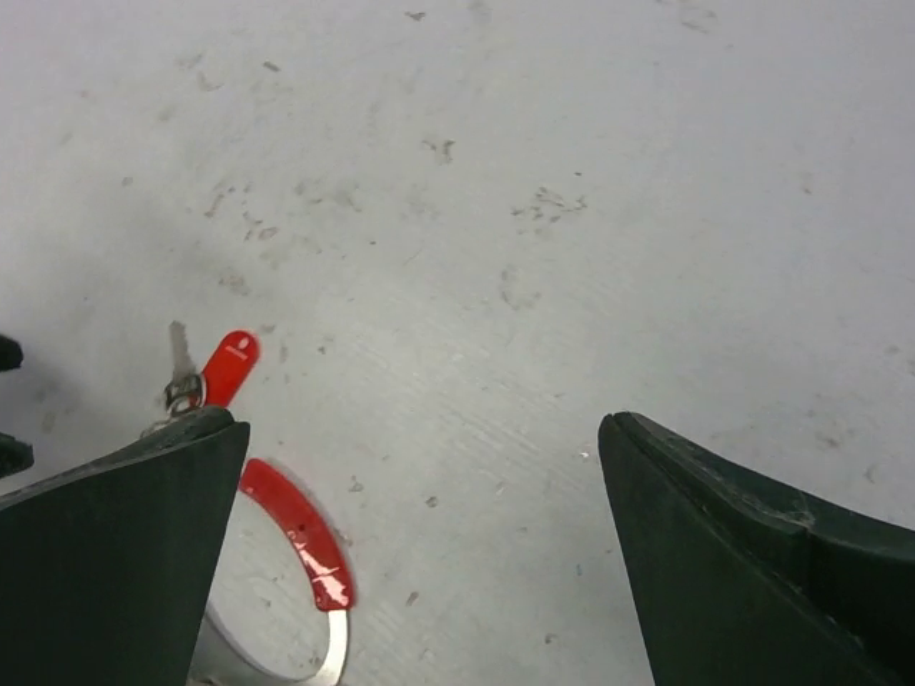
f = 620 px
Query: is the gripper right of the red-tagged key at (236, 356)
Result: Yep.
